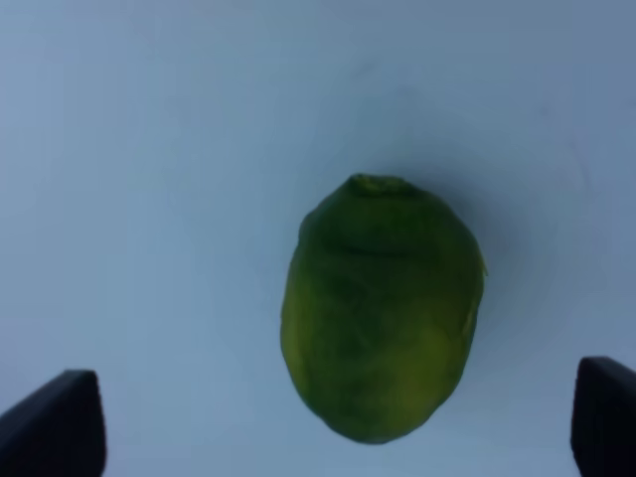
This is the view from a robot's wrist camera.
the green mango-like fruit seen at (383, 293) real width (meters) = 0.06
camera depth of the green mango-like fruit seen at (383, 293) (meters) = 0.16
